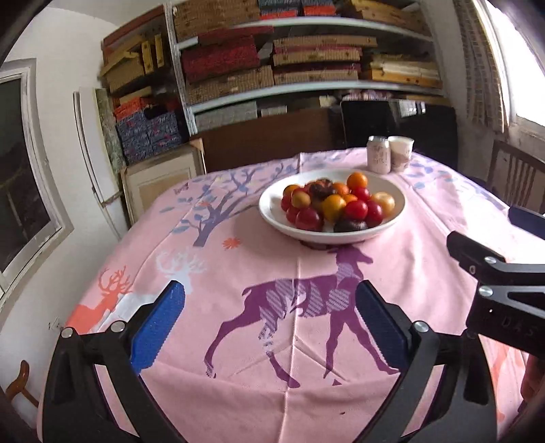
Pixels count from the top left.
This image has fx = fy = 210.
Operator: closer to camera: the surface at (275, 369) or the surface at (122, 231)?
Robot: The surface at (275, 369).
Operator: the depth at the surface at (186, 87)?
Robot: 1005 mm.
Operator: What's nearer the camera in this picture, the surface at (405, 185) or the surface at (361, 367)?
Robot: The surface at (361, 367).
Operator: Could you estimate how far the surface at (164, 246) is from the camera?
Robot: 352 mm.
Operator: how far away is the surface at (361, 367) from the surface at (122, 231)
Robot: 1586 mm.
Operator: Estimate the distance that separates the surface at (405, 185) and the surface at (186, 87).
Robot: 1259 mm.
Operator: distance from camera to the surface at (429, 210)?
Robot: 300 mm.
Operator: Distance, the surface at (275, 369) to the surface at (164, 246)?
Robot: 295 mm.
